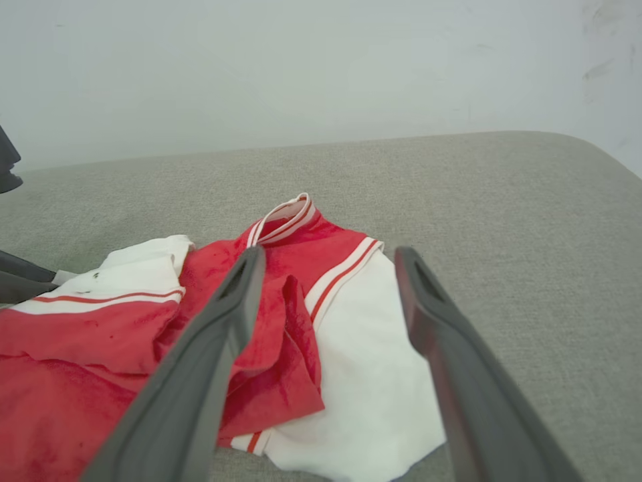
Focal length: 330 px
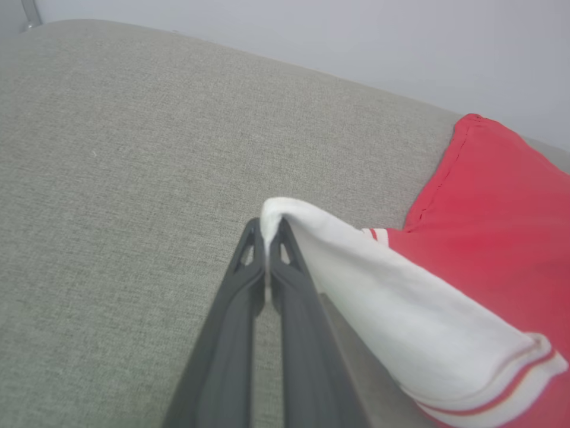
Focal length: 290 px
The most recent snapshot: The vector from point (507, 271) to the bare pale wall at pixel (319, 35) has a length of 46.0 centimetres.
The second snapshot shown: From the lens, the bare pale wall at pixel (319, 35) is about 49.3 centimetres away.
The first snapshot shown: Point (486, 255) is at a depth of 25.4 centimetres.
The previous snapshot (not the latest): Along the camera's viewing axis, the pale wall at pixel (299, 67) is 51.2 centimetres out.
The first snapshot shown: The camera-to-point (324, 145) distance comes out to 43.0 centimetres.
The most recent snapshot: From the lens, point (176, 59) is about 31.4 centimetres away.
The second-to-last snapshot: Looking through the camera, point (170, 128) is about 58.0 centimetres away.
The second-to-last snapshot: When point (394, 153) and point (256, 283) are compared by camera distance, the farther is point (394, 153).
